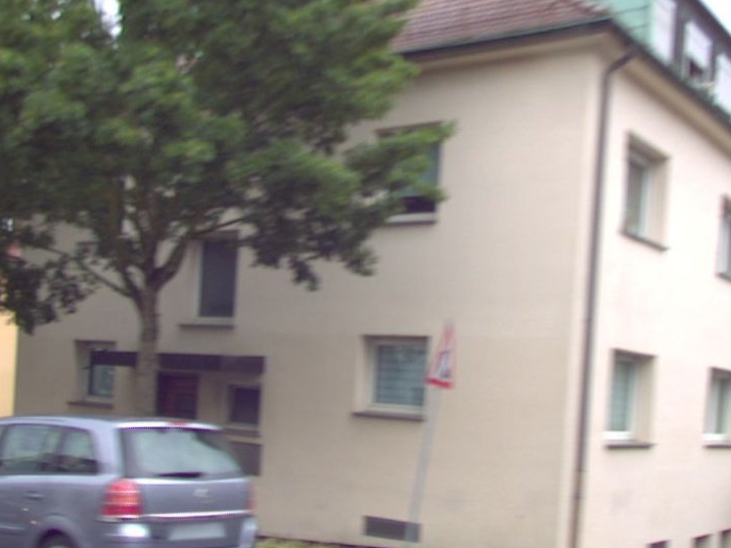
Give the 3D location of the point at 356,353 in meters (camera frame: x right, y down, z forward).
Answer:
(-0.13, 1.12, 14.67)

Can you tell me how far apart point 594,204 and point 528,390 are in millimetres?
2446

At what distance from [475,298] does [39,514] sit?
23.1 ft

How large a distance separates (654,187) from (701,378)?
11.4 ft

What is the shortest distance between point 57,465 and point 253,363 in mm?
7110

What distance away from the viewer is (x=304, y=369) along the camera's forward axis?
49.7ft

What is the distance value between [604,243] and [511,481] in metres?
3.25

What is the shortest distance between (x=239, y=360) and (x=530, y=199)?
488cm

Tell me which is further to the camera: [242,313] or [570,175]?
[242,313]

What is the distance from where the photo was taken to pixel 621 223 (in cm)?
1404

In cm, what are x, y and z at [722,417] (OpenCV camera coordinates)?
(680, 268, 1948)

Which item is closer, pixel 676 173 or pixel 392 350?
pixel 392 350

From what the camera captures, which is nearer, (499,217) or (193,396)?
(499,217)

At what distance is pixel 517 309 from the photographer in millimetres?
13300

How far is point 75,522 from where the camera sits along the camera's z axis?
7.95 metres

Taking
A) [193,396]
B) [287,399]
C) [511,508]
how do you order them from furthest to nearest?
1. [193,396]
2. [287,399]
3. [511,508]

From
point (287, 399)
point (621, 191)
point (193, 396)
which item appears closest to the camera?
point (621, 191)

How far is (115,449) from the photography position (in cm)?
808

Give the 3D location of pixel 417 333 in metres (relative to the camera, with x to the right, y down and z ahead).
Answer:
(0.72, 0.81, 14.10)

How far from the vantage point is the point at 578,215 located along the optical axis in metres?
13.0

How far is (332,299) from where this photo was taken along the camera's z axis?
1506 centimetres

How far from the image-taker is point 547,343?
13.0 meters

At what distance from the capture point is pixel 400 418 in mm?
14035
